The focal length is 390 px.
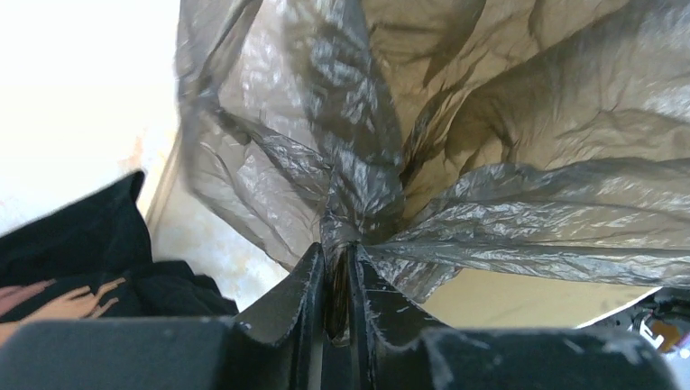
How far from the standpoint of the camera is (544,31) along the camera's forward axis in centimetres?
24.2

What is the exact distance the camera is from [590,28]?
8.52 inches

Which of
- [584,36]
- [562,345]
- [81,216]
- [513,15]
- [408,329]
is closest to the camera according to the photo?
[562,345]

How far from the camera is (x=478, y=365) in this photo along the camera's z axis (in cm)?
3.9

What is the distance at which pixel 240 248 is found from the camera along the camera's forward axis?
417 mm

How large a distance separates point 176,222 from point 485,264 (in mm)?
346

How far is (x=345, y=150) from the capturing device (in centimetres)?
16.8

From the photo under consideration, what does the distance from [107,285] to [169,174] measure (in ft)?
0.44

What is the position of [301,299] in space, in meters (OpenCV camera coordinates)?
(-0.010, 0.023, 0.087)

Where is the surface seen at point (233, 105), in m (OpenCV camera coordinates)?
(-0.048, -0.038, 0.166)

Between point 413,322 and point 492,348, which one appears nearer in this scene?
point 492,348

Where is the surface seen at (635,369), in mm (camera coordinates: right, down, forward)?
(23, 14, 31)

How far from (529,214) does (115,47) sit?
0.45 m

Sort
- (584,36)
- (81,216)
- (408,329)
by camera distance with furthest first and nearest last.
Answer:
(81,216), (584,36), (408,329)

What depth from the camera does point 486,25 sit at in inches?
10.74

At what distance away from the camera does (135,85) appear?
420 millimetres

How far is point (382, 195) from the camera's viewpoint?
0.552ft

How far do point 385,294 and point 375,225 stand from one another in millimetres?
70

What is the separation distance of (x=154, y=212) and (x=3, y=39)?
25.5 centimetres

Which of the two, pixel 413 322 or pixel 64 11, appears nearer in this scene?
pixel 413 322

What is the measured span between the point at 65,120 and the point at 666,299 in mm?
626

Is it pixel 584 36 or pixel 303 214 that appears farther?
pixel 584 36

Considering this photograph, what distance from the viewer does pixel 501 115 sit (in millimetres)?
307
